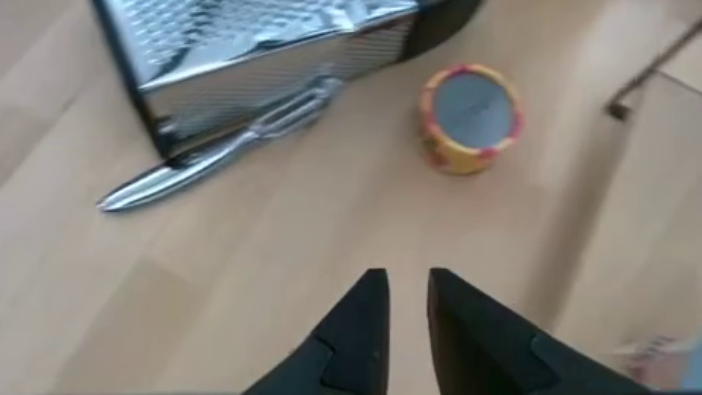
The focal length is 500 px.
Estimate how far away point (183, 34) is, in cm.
25.7
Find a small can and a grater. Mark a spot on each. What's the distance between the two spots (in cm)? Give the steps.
Small can: pixel (469, 101), depth ≈ 31.2 cm
Grater: pixel (242, 17), depth ≈ 26.9 cm
Offset in the image plane ≈ 13.7 cm
Depth offset = 31.2 − 26.9 = 4.3 cm
Straight-line distance = √(offset in the image plane² + depth offset²) = √(13.7² + 4.3²) = 14.4 cm
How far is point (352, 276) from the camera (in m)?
0.30
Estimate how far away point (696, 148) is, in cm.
30.0
